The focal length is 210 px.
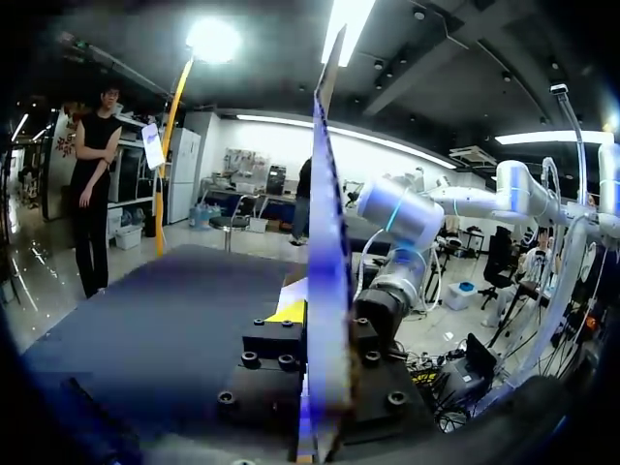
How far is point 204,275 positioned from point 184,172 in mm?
3962

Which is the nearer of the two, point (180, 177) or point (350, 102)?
point (180, 177)

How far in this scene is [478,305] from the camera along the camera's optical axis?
196.0cm

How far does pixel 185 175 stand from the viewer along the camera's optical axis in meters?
3.57

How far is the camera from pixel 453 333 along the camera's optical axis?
1432 millimetres

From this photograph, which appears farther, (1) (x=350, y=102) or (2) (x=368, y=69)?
(1) (x=350, y=102)

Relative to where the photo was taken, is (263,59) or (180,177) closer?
(263,59)

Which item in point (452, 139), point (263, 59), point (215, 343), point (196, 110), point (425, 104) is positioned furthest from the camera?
point (452, 139)

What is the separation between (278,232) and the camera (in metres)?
4.21

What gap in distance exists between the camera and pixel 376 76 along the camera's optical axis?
2.85 meters

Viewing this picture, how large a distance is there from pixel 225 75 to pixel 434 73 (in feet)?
12.79

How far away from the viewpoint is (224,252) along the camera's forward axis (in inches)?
27.84

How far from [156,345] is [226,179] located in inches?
181.83

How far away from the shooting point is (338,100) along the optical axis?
4.20 meters

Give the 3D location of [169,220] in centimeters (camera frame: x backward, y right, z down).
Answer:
(-328.9, -277.4, -14.3)

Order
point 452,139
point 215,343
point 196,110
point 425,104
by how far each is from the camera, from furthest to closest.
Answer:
1. point 452,139
2. point 196,110
3. point 425,104
4. point 215,343

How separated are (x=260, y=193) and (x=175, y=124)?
2639 millimetres

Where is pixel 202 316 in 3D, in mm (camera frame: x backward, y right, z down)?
(-345, -220, 179)

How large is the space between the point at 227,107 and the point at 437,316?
5635 millimetres

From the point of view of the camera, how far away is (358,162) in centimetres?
487.7

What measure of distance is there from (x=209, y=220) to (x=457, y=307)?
2.83 metres

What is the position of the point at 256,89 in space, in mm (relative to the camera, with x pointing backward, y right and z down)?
(-3843, -1285, -3208)

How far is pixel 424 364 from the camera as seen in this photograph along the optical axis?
3.389ft
